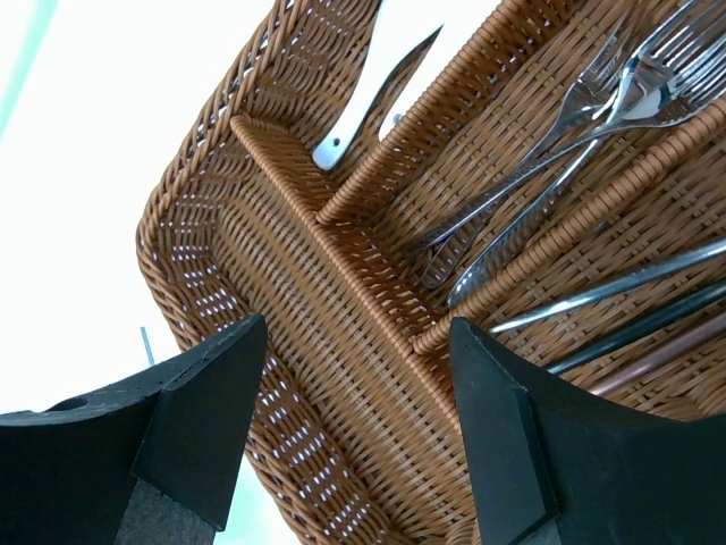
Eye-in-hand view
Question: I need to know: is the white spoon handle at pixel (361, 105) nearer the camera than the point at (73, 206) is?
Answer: Yep.

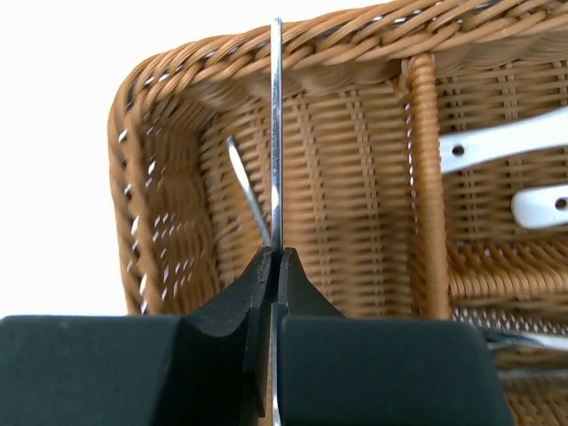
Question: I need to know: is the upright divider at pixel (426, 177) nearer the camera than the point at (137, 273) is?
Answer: Yep.

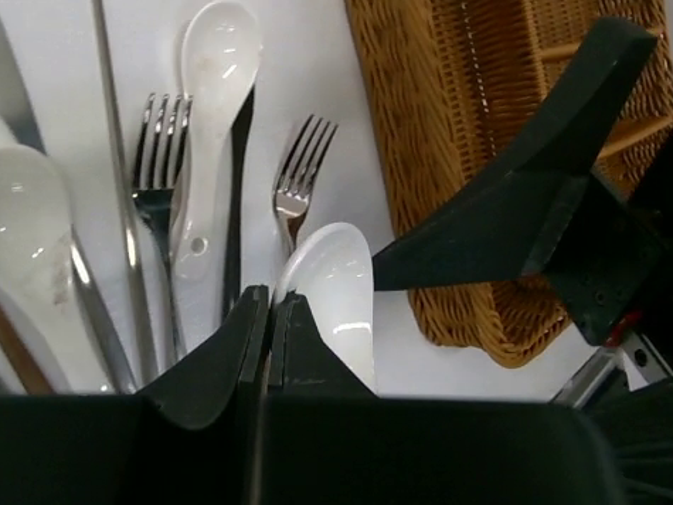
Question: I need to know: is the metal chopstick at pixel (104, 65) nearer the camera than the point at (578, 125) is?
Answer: Nope.

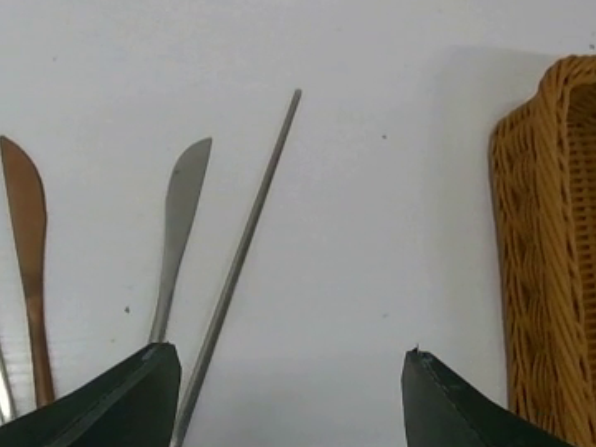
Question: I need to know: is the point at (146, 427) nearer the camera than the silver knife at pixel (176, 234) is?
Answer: Yep.

